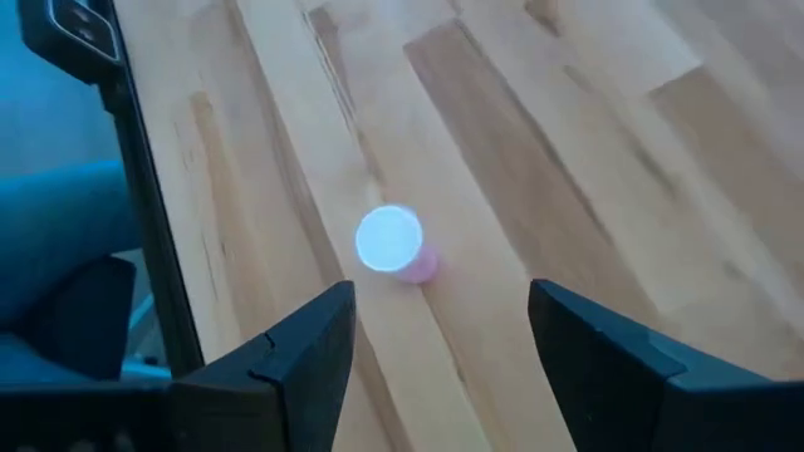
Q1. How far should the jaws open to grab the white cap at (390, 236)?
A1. 0.026 m

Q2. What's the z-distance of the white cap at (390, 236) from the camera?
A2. 0.160 m

